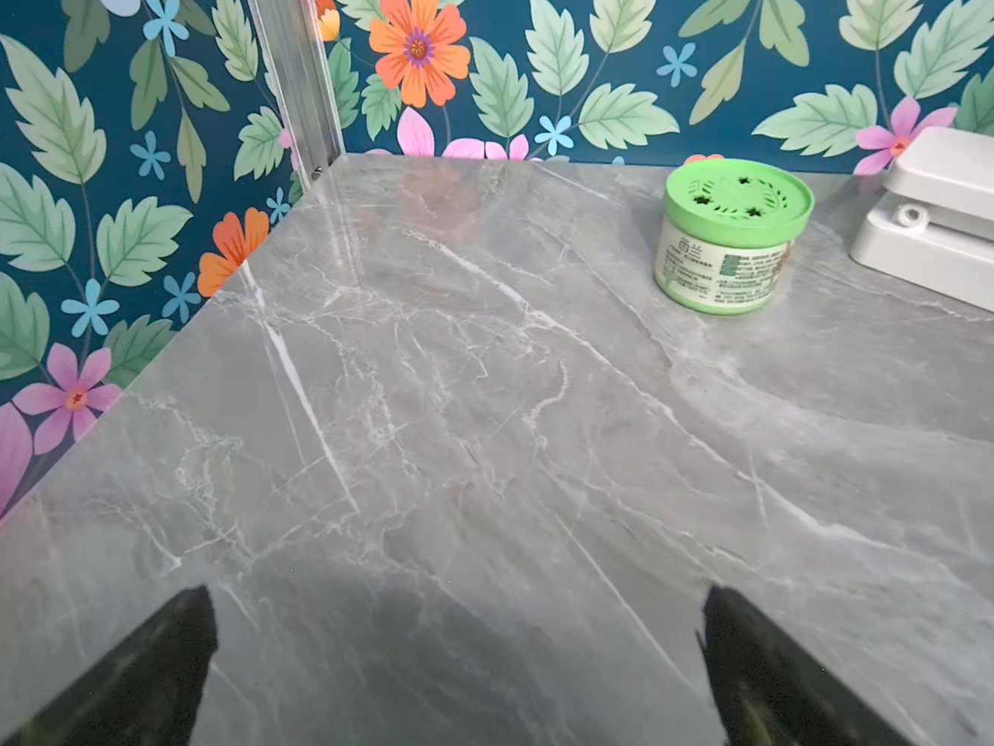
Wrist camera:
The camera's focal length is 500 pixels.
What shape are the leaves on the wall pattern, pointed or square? Pointed
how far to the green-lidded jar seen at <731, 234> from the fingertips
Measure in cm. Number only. 21.7
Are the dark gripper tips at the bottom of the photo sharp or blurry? Blurry
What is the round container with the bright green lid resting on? The grey marbled surface
